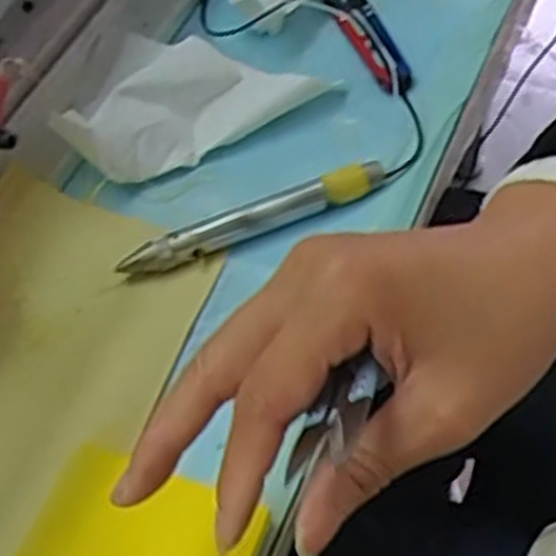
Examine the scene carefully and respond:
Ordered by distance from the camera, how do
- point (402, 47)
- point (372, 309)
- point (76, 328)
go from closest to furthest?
1. point (372, 309)
2. point (76, 328)
3. point (402, 47)

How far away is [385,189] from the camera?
15.52 inches

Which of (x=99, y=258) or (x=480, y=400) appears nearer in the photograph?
(x=480, y=400)

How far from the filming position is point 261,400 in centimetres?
23.3

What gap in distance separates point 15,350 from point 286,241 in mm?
130

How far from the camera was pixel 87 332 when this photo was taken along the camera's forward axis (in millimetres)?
377

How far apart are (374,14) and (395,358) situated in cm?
29.6

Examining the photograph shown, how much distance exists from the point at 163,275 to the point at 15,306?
0.068 metres

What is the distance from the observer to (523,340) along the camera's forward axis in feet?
0.806

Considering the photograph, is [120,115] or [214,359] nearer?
[214,359]

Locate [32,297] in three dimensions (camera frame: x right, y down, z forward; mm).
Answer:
(-111, 9, 382)

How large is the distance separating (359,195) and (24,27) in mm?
178

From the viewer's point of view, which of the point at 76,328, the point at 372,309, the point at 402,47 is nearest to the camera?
the point at 372,309

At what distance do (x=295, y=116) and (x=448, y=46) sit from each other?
92mm

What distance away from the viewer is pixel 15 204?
399 mm

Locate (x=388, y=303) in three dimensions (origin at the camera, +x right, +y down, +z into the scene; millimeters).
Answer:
(30, 7, 230)

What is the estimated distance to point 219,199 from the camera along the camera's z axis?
410 mm

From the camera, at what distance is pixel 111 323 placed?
378 millimetres

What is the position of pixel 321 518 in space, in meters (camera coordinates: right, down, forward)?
(0.013, 0.070, 0.243)

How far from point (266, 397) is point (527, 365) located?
79 mm

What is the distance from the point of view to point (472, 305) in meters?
0.240

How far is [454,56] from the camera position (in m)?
0.443

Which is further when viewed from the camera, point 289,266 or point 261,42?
point 261,42
